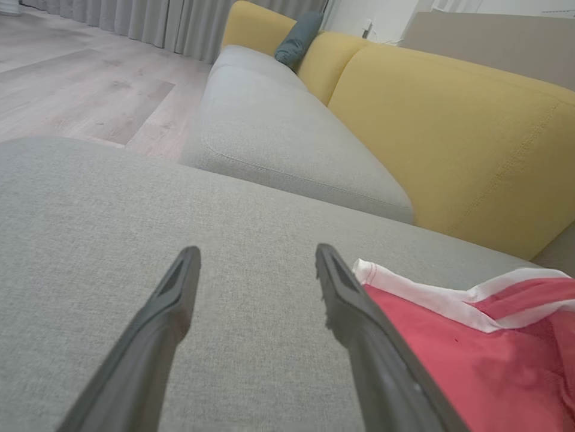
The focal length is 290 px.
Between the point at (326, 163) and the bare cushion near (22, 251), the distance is 0.584 meters.
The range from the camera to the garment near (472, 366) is 0.241 meters.
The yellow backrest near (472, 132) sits 0.712 meters from the camera.
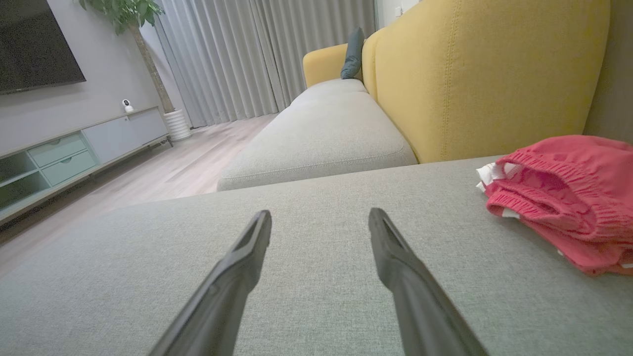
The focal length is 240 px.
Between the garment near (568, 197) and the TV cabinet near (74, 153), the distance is 2.769 meters.
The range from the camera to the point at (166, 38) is 3.428 meters.
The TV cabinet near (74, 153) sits 1.888 meters from the camera.
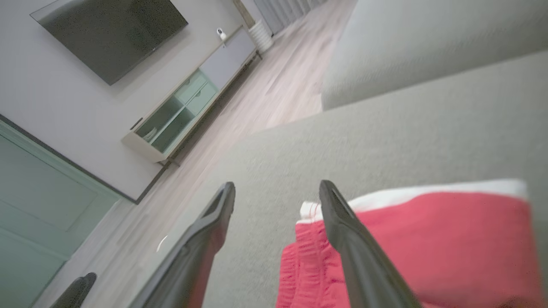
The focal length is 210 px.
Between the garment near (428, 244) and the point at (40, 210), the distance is 2.955 meters.
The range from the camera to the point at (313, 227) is 0.154 meters.
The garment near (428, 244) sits 0.101 meters from the camera.
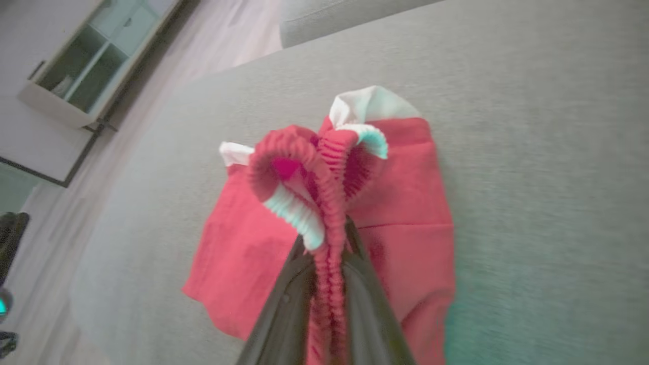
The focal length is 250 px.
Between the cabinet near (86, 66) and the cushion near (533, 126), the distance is 2.430 meters.
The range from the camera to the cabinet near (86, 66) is 1.603 meters.
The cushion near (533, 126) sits 0.151 meters from the camera.
